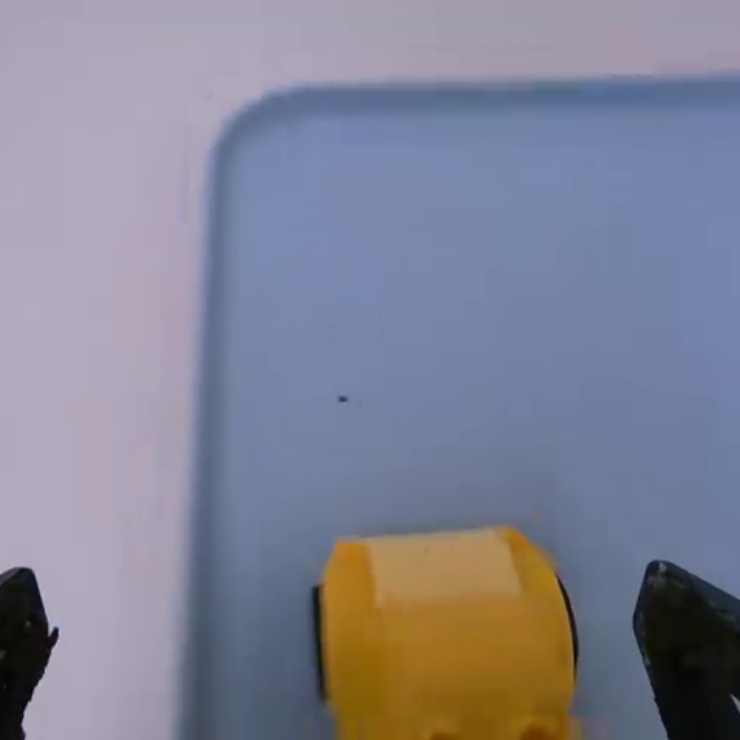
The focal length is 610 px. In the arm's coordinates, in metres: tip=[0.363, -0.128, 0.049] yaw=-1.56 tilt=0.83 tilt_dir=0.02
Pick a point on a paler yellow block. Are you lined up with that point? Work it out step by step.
Paler yellow block: at (447, 629)
Where the gripper would land, going straight down: (345, 606)
Gap right in the image: about 0.022 m
Gap up in the image: about -0.004 m
Image right, in the arm's axes = (cos(yaw), sin(yaw)) = (cos(-1.56), sin(-1.56)) = (0.011, -1.000)
Image up, in the arm's axes = (-sin(yaw), cos(yaw)) = (1.000, 0.011)
Move = gap right * image right + gap up * image up = 0.022 * (0.011, -1.000) + (-0.004) * (1.000, 0.011) = (-0.004, -0.022) m
Goal = tip + move = (0.363, -0.128) + (-0.004, -0.022) = (0.359, -0.150) m
Length of the move = sqrt((-0.004)^2 + (-0.022)^2) = 0.022 m
Lined up (within 0.02 m)? 0.022 >= 0.02, so no
